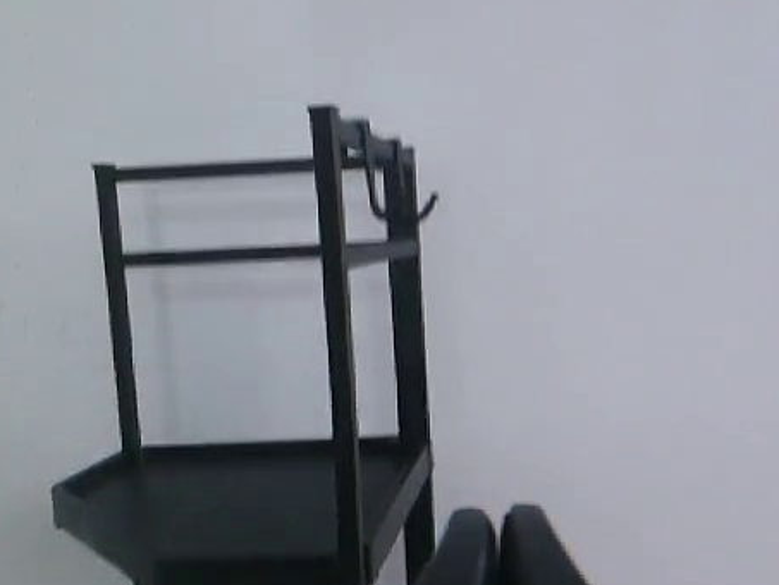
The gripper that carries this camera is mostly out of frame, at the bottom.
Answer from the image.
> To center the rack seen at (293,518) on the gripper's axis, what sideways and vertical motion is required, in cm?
It's 11.3cm to the left and 18.5cm down in the gripper's frame.
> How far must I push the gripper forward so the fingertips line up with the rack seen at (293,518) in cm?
30.9cm from the fingertips.
